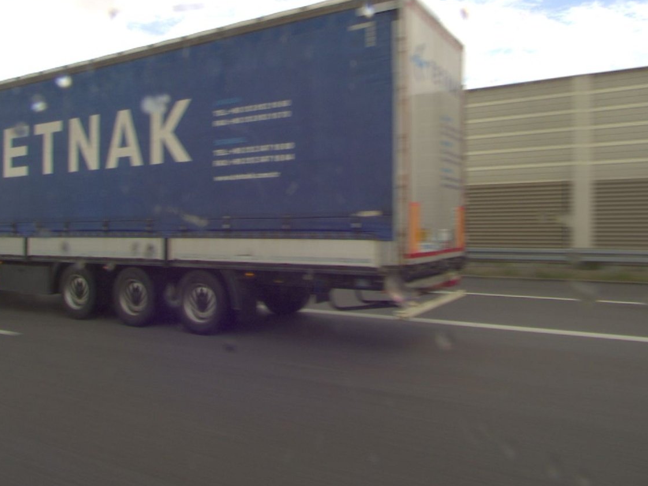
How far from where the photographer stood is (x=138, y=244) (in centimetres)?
816

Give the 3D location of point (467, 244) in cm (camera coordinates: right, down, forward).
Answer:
(149, 1, 601)

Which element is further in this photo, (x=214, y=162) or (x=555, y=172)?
(x=555, y=172)

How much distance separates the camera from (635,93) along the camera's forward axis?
16470mm

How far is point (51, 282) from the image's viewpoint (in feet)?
30.5

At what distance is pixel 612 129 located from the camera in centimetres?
1680

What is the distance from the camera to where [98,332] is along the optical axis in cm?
792

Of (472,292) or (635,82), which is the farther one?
(635,82)

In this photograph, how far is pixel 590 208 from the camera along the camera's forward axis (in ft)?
55.9

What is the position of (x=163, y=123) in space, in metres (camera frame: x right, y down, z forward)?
(-2.32, -1.66, 7.97)

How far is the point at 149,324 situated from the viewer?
28.5ft

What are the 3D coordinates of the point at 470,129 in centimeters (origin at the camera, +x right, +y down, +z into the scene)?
(154, -116, 605)

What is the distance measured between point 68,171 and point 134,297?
7.86 feet

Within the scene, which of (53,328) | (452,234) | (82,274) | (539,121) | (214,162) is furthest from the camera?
(539,121)

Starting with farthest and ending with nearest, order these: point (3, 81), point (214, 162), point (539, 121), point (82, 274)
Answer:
point (539, 121), point (3, 81), point (82, 274), point (214, 162)

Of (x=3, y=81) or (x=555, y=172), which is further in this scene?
(x=555, y=172)

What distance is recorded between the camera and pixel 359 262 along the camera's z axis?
21.3 feet

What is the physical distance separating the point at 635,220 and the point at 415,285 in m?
12.5

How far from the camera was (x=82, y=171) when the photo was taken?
8805mm

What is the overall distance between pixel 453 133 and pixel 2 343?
19.9 ft

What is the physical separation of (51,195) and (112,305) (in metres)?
2.15

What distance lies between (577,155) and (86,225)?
14268mm

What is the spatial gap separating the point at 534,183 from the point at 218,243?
43.3 feet
